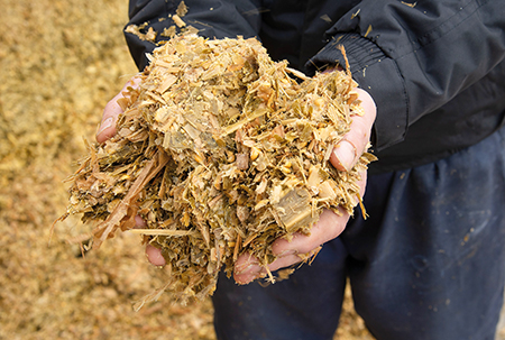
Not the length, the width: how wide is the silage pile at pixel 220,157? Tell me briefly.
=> 235 millimetres or so.
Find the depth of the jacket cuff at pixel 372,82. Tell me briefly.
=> I'd say 364 millimetres.
